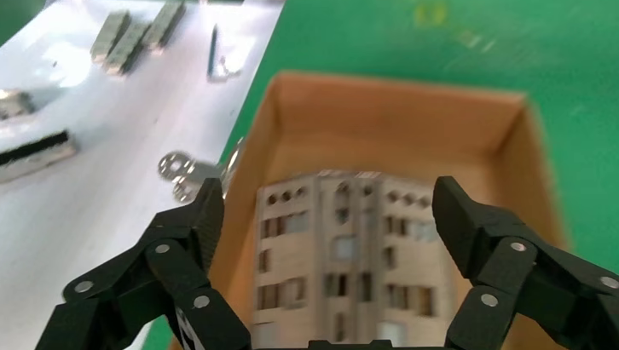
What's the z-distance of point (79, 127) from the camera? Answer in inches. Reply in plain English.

From the lens, point (79, 127) is about 18.7 inches away.

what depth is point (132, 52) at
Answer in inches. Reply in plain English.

Point (132, 52) appears at a camera distance of 21.6 inches.

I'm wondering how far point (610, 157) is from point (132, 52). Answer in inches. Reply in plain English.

Point (610, 157) lies at a distance from point (132, 52) of about 23.2 inches.

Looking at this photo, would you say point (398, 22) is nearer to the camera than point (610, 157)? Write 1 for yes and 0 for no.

0

